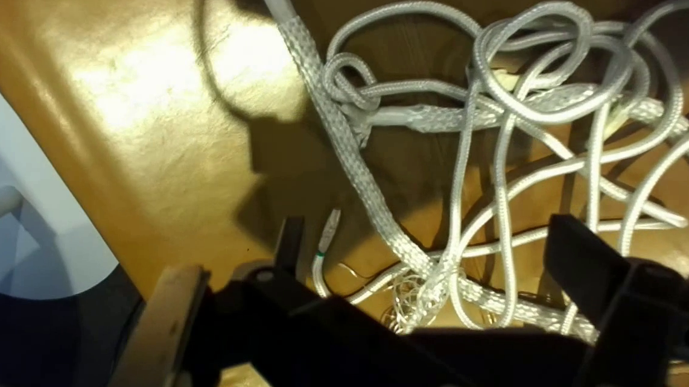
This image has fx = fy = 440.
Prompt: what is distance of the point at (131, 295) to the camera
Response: 117.2 cm or so.

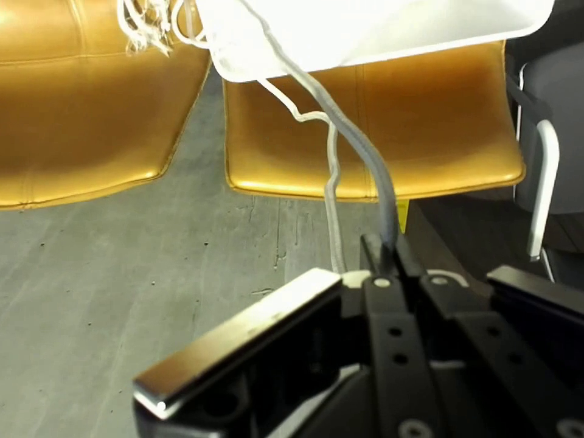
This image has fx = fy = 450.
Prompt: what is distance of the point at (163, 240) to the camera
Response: 62.4 cm or so.

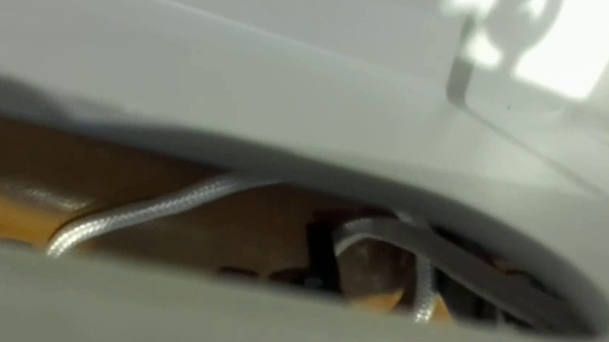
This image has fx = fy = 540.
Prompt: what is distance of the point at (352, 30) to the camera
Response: 15.7 cm or so.

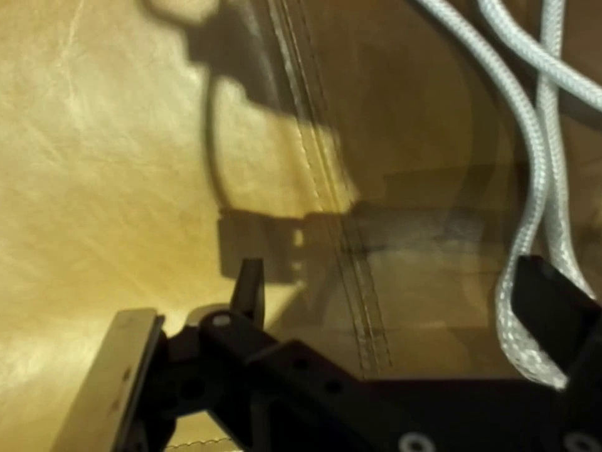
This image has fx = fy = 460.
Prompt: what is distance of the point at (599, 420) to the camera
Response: 7.3 cm or so.

